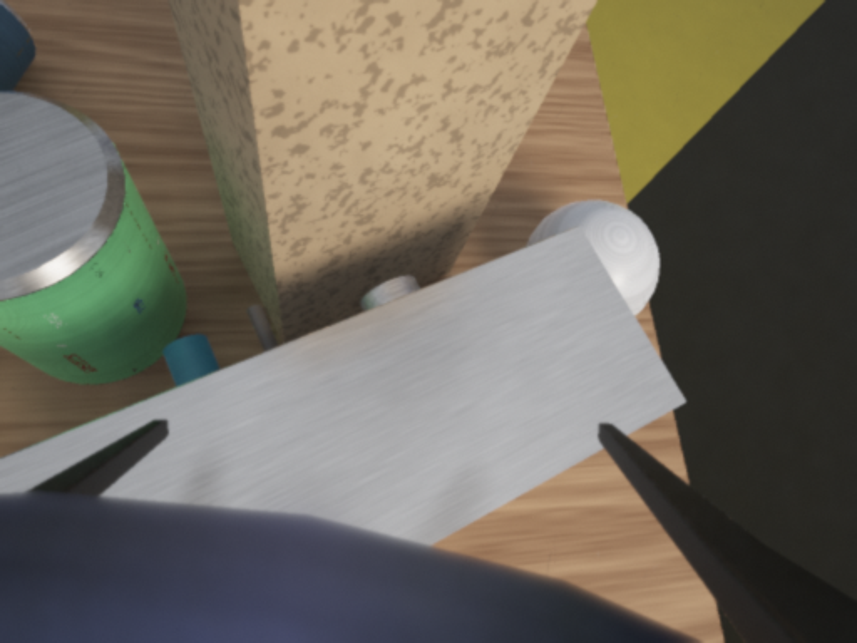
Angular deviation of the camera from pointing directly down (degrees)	22
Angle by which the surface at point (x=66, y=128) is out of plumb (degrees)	90
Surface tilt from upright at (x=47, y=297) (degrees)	0
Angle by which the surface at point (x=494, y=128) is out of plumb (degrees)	0
